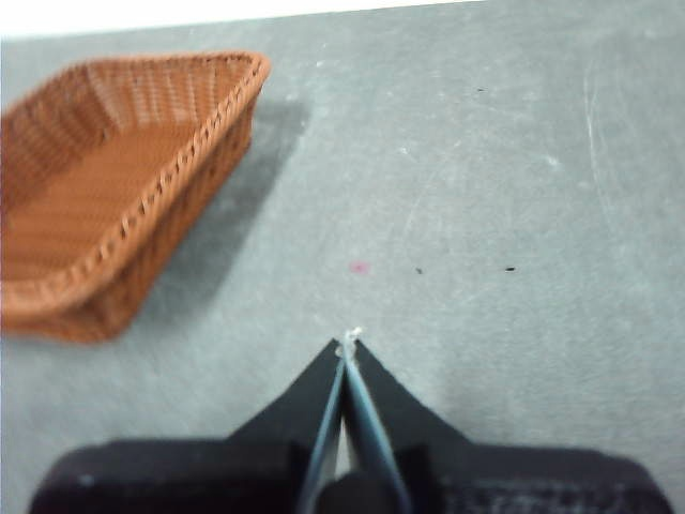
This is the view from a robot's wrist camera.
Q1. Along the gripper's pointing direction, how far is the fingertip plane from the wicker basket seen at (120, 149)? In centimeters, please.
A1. 30.7

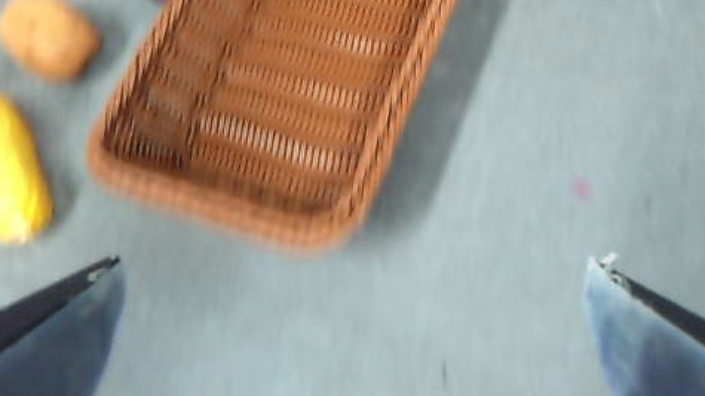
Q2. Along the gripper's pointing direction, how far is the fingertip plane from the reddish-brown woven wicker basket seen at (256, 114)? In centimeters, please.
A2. 32.4

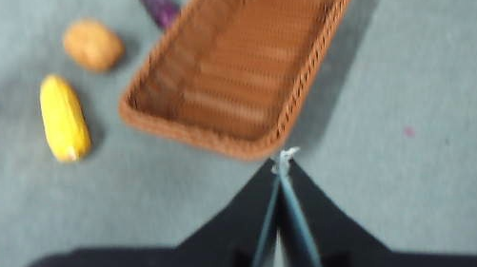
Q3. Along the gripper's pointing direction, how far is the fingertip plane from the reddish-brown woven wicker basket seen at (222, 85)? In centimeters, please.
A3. 35.6

